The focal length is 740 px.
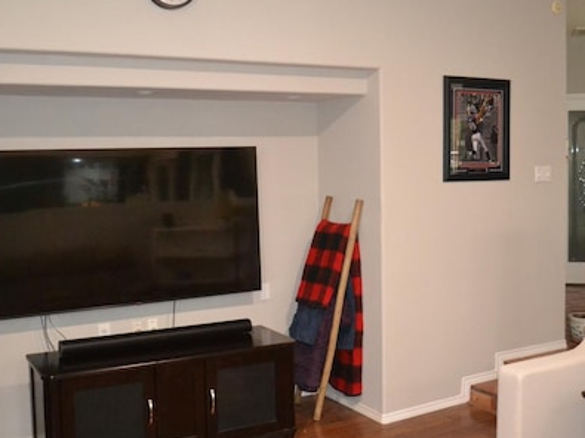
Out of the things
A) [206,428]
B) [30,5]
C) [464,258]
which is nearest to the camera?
[30,5]

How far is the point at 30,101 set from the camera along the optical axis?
3.94 meters

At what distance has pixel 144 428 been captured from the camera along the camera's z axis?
3743 mm

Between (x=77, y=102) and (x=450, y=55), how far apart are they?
7.25 feet

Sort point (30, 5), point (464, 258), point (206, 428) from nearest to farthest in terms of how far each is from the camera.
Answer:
point (30, 5) < point (206, 428) < point (464, 258)

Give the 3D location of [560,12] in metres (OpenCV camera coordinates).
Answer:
(1.81, -1.40, 4.88)

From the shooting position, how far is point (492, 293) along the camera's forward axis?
15.6 ft

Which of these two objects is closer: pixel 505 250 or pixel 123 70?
pixel 123 70

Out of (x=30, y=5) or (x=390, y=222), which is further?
(x=390, y=222)

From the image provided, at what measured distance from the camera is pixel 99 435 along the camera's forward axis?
3673mm

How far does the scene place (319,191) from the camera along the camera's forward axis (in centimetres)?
481

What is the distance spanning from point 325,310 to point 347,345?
278mm

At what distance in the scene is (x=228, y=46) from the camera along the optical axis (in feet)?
12.1

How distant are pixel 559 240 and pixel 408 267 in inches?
50.8

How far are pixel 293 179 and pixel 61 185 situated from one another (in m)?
1.50

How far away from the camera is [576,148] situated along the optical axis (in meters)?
7.74

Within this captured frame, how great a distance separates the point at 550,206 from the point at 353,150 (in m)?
1.49

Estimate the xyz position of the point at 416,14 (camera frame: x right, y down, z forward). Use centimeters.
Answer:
(74, -121, 429)

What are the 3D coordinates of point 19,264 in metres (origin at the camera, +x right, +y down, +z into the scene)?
(-1.39, 0.23, 3.79)

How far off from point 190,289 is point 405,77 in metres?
1.75

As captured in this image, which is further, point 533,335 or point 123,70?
point 533,335

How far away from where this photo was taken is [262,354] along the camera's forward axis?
4.02 m

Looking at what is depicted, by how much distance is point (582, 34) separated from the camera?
726cm
